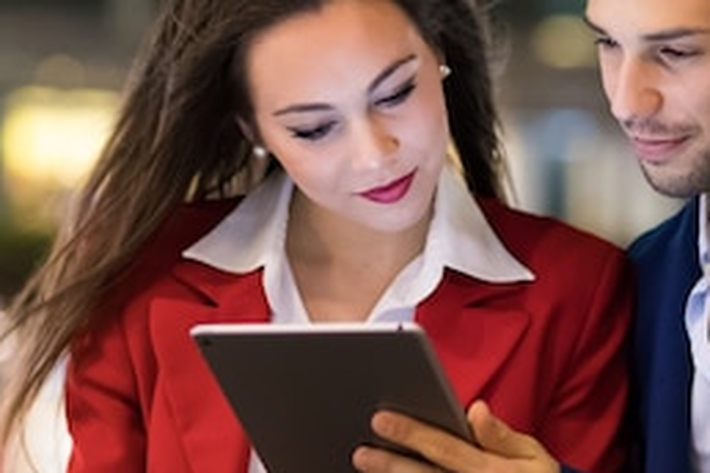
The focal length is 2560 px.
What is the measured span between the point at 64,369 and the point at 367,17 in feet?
2.09

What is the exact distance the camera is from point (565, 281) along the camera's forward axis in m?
3.07

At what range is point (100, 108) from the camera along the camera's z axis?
1877 cm

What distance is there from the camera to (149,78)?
3.32 metres

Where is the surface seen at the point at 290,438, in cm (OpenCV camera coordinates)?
(-6, 20, 251)

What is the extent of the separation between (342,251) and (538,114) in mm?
15486

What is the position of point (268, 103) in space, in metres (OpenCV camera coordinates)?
(-0.10, -0.16, 3.08)

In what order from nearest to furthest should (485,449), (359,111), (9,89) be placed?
(485,449) < (359,111) < (9,89)

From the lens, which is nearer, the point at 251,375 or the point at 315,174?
the point at 251,375

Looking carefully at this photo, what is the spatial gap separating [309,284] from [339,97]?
0.32 m

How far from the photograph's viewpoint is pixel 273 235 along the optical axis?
10.5ft

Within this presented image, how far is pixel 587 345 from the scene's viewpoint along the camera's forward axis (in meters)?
3.03

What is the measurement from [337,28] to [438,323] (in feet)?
1.22

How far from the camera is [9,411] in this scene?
10.9 feet

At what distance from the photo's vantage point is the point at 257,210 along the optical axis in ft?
10.7

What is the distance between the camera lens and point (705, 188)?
268 cm

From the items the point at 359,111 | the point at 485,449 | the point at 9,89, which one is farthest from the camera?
the point at 9,89

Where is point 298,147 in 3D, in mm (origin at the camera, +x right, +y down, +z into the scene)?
(-67, -106, 3027)

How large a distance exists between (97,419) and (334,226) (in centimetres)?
38

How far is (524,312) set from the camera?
303 centimetres

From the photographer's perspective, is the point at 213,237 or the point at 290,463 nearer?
the point at 290,463

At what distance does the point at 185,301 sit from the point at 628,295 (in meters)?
0.55

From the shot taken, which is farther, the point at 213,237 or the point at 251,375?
the point at 213,237
